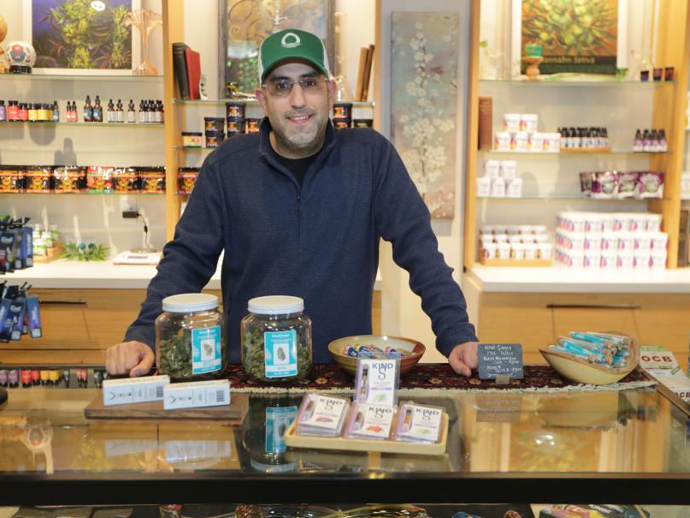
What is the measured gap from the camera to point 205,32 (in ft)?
14.7

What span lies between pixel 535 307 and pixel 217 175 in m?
2.13

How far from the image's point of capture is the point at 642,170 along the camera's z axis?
4.52m

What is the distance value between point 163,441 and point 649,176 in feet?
12.1

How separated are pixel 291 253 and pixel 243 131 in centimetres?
207

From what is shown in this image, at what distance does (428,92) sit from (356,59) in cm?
53

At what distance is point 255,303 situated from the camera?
65.8 inches

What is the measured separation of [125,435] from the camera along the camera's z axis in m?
1.41

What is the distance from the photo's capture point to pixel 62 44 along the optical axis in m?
4.41

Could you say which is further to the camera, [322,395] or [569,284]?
[569,284]

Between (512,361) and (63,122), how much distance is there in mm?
3530

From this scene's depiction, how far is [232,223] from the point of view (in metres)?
2.45

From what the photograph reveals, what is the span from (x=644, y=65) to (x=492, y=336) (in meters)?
1.93

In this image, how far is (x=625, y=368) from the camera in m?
1.75

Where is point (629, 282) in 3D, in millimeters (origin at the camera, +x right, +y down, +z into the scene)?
(1499, 122, 3877)

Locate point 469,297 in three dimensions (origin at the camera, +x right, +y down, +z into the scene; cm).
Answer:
(71, 22, 417)

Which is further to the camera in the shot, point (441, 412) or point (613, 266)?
point (613, 266)

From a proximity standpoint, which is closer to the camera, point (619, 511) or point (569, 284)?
point (619, 511)

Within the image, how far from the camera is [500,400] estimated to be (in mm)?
1638

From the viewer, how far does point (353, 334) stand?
2.50 metres

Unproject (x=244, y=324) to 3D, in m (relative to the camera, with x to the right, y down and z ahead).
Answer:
(-0.23, 0.15, 1.69)
